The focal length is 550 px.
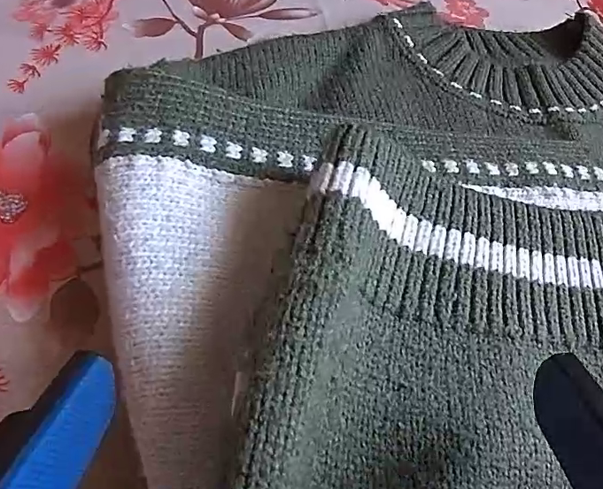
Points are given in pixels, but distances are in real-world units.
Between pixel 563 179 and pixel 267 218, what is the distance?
11.5 centimetres

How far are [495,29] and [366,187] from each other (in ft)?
0.663

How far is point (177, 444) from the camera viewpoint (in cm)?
12.2

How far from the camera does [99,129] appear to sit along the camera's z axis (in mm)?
171

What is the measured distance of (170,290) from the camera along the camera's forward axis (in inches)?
5.54

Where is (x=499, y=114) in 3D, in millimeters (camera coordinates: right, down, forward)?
(90, -58, 232)

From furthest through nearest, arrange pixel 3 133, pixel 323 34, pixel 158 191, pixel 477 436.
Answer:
pixel 323 34
pixel 3 133
pixel 158 191
pixel 477 436

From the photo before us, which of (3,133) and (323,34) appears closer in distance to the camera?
(3,133)

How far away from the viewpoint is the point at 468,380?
0.442ft

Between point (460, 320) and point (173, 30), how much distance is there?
18.6 centimetres

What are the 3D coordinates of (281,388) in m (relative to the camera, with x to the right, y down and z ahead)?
(-0.005, 0.032, 0.117)

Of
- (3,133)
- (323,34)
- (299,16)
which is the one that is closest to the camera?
(3,133)

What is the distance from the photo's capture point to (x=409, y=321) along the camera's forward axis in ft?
0.469

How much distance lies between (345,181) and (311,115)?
0.048 meters

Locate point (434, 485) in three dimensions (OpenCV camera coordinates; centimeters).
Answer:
(3.1, 5.8, 11.8)

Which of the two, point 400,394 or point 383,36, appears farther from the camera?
point 383,36

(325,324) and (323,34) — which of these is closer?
(325,324)

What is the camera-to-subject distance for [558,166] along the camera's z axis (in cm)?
19.4

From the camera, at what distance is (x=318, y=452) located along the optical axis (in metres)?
0.119

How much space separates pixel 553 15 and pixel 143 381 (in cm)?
33.9

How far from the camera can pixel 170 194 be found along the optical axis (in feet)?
0.512

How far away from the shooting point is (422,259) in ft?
0.496

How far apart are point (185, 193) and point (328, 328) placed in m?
0.061
